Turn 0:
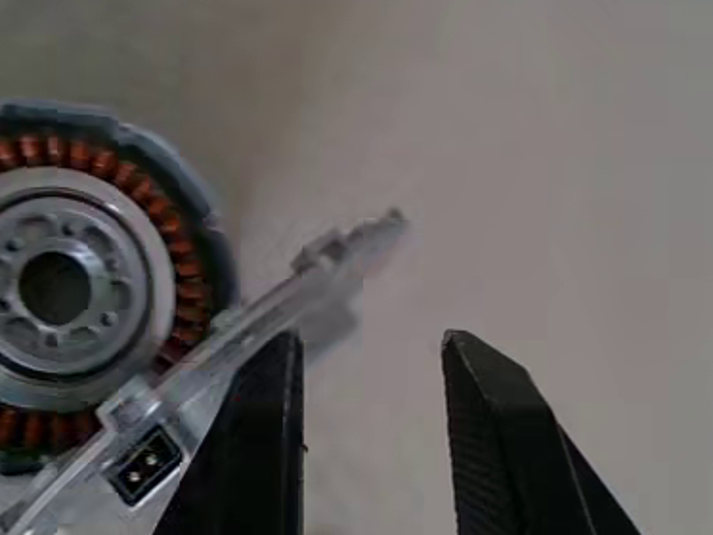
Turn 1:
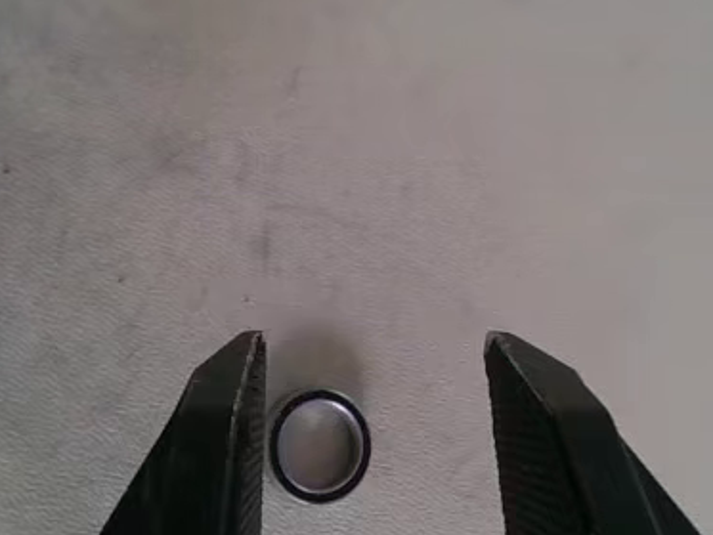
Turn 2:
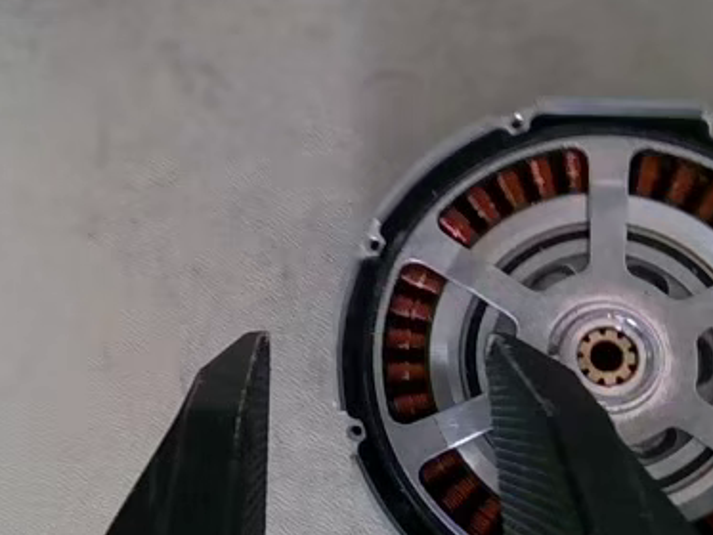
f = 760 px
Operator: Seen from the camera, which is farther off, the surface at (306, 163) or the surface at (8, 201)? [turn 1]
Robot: the surface at (306, 163)
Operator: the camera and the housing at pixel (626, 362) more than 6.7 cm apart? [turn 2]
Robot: yes
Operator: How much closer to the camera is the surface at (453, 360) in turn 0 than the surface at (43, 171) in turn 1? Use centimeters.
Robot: 3.5 cm
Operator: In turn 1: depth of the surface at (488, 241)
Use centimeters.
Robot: about 16.7 cm
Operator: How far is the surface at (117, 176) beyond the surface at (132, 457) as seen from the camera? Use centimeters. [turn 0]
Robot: about 5.0 cm
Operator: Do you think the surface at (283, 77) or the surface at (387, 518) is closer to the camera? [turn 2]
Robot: the surface at (387, 518)
